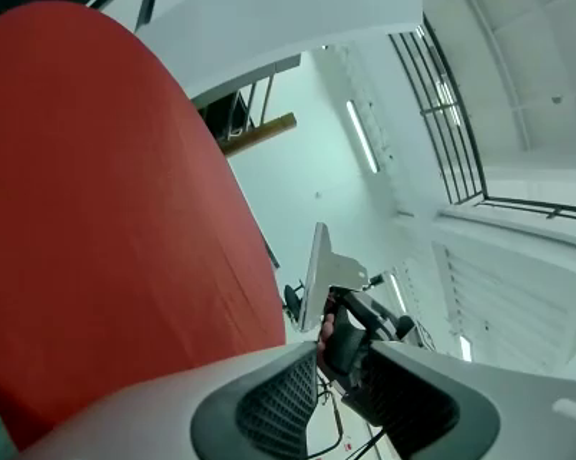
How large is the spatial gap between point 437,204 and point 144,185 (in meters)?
3.354

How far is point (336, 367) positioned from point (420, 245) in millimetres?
3591

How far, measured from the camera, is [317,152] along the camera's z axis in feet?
12.579

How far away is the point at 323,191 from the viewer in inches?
156.75

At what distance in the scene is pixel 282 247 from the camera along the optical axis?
426.8 cm

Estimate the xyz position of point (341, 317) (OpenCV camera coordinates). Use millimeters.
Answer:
(71, 121, 277)

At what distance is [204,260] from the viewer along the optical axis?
48.3cm

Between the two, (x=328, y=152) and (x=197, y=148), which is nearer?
(x=197, y=148)

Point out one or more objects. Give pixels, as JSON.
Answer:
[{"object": "red table", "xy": [66, 209]}]

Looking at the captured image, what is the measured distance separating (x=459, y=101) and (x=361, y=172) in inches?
82.12

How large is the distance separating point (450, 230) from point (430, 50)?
280.6cm

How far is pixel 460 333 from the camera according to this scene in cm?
270.6

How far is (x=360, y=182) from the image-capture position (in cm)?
387.9

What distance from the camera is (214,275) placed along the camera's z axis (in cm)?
49.1

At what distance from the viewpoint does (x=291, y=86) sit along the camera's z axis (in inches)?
140.47

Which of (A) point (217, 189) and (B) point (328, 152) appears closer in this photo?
(A) point (217, 189)

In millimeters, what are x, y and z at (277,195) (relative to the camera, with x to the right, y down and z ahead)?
(-208, -641, 4070)

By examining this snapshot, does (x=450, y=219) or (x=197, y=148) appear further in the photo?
(x=450, y=219)
